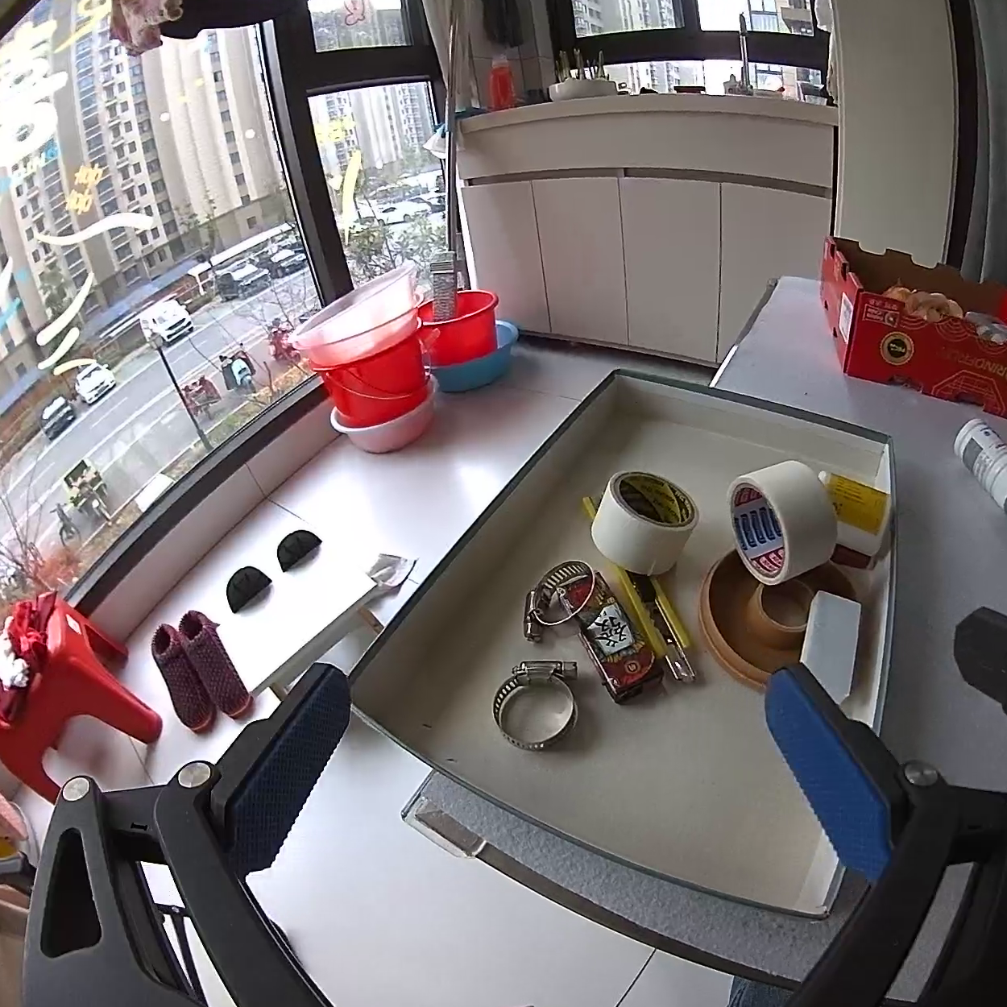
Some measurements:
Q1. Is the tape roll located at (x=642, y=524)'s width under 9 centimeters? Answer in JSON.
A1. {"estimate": true}

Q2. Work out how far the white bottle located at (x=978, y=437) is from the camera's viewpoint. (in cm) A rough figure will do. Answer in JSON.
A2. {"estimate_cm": 27}

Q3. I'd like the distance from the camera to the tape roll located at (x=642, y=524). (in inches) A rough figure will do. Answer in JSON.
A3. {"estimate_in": 9}

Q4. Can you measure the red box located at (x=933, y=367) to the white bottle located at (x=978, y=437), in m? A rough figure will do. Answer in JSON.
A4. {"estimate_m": 0.12}

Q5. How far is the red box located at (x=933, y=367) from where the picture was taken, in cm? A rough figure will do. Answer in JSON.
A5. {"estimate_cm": 35}

